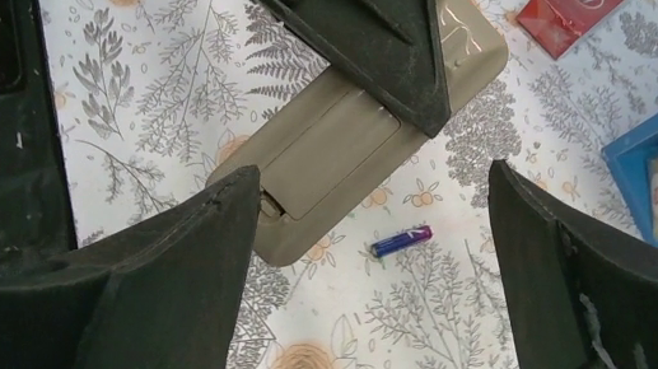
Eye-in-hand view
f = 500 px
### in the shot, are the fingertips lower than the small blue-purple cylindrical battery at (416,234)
No.

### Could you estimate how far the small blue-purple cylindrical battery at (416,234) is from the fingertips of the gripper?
About 8.4 in.

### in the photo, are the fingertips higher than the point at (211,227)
Yes.

